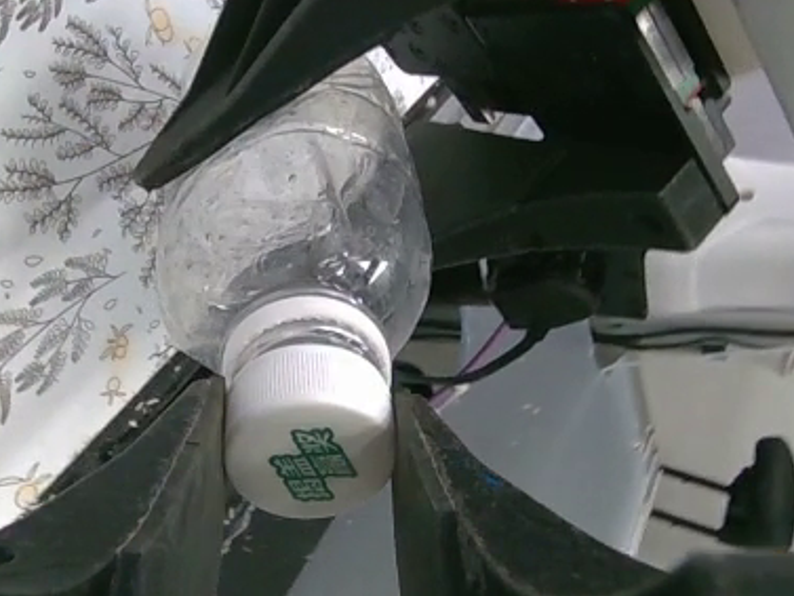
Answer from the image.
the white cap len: 39 millimetres.
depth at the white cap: 134 millimetres.
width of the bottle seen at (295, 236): 58 millimetres.
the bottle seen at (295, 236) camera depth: 165 millimetres.
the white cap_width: 27 millimetres.
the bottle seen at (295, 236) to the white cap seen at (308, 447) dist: 48 millimetres.
